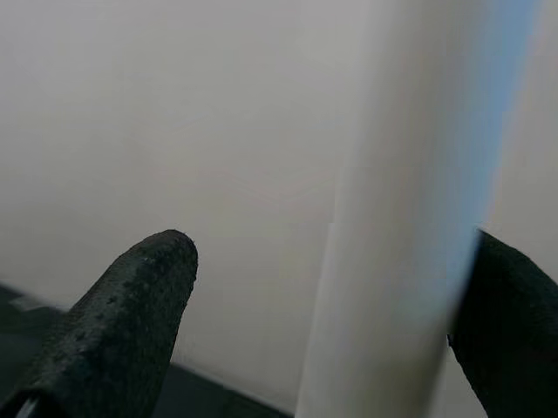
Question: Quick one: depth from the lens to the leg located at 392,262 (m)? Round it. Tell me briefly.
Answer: The leg located at 392,262 sits 0.08 metres from the camera.

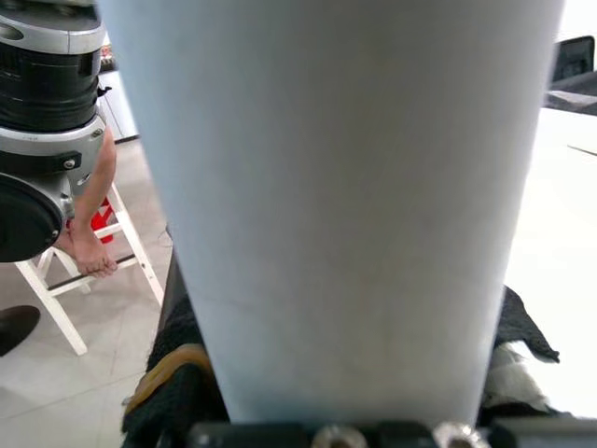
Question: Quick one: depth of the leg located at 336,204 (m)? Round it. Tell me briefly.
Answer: The leg located at 336,204 sits 0.05 metres from the camera.

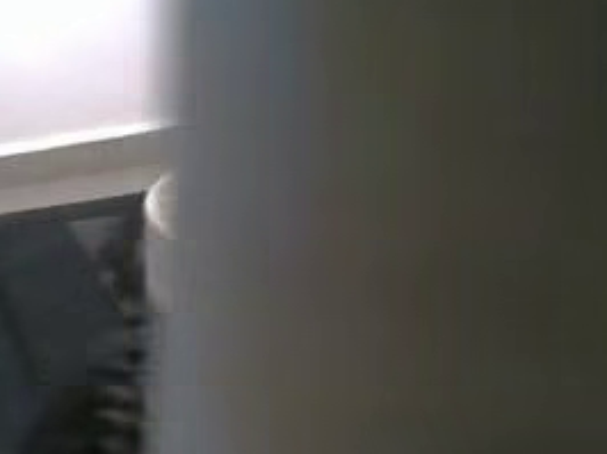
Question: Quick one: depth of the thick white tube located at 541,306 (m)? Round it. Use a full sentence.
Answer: The thick white tube located at 541,306 sits 0.05 metres from the camera.

